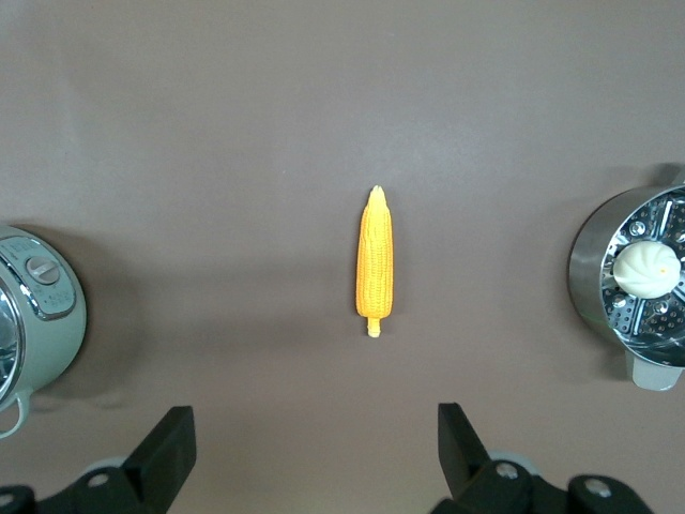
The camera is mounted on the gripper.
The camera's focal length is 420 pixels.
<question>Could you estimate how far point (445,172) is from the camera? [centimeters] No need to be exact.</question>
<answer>57</answer>
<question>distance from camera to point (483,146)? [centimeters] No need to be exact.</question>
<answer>56</answer>
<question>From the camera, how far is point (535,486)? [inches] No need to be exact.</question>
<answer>4</answer>
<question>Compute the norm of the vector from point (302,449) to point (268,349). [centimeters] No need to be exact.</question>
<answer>16</answer>
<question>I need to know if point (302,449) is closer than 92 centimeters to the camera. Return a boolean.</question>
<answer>true</answer>
